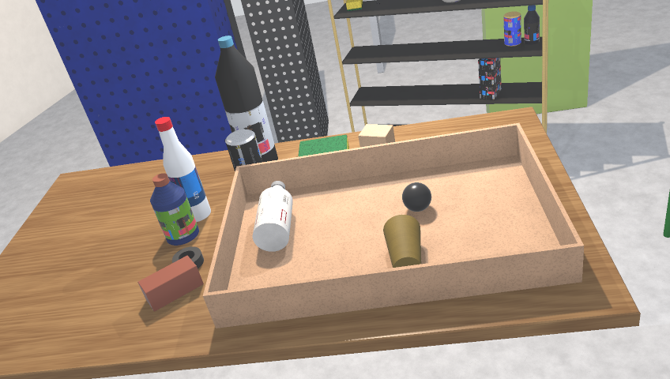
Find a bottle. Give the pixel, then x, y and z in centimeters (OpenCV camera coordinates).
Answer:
[273,218], at (-11.4, 5.4, 115.0)

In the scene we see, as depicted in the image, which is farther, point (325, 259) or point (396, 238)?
point (325, 259)

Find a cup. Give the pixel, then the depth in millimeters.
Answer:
[403, 240], 1039 millimeters

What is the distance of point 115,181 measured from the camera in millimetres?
1524

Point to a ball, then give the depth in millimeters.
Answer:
[416, 197], 1163 millimeters

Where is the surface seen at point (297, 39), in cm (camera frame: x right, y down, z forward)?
(-17.5, -69.9, 287.7)

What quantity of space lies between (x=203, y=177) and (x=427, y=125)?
54.9 centimetres

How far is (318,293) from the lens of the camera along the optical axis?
0.990 m

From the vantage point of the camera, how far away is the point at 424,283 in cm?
97.8

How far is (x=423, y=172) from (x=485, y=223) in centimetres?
21.9

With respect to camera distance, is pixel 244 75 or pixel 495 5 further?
pixel 495 5

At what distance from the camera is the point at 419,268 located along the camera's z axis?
3.149ft

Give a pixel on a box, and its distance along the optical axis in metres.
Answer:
(171, 283), 1.094 metres

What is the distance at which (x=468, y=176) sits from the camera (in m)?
1.267

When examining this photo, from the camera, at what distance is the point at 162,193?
3.937ft

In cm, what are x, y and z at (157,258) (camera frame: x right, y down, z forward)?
(-35.3, 13.8, 122.9)

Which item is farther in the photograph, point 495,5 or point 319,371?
point 495,5

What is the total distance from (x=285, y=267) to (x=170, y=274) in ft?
0.677

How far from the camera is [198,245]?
1241 millimetres

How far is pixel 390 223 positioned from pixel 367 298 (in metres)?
0.152

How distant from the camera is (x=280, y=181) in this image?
1290 mm
